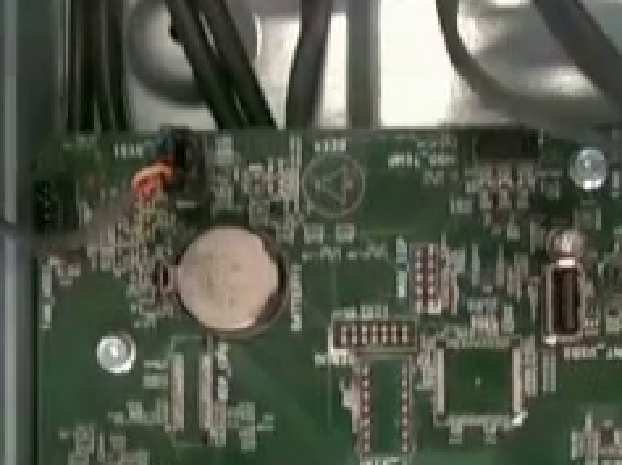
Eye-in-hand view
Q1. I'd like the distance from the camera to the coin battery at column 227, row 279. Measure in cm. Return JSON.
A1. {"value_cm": 20}

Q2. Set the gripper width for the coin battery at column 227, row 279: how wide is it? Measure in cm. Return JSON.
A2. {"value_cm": 2}

